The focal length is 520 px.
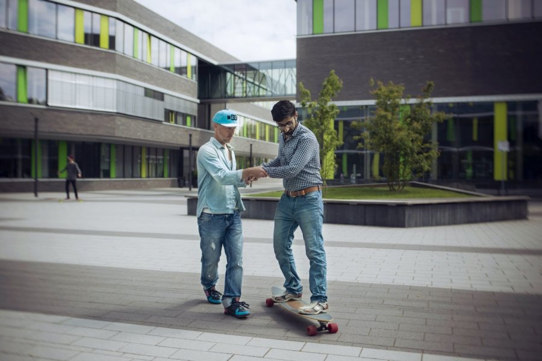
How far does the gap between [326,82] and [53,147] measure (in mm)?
21749

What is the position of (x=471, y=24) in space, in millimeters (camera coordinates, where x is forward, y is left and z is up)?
(28328, -10919, 8463)

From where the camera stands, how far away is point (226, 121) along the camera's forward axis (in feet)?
16.9

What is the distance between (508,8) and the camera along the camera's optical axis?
2795 cm

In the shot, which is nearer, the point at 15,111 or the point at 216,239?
the point at 216,239

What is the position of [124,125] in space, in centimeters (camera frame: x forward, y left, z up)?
(3522, 987, 372)

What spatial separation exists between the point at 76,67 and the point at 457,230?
27319mm

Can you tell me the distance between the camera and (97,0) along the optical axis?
3381cm

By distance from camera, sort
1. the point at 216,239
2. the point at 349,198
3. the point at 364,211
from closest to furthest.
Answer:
the point at 216,239, the point at 364,211, the point at 349,198

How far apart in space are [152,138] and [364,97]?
16780mm

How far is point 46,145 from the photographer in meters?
33.3

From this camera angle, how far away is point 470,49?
2848 cm

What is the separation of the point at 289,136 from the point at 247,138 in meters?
53.7

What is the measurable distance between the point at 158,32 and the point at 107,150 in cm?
992

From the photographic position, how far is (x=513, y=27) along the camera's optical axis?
91.7 feet

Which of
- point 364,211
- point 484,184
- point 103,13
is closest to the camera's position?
point 364,211

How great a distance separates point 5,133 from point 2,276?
26780 millimetres

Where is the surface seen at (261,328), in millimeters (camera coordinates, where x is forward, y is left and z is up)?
(4711, 84, -1337)

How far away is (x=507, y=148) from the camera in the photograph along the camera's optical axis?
87.0ft

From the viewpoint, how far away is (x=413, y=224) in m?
13.3

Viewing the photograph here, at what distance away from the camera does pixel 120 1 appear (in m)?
35.1

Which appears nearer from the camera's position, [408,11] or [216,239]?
[216,239]
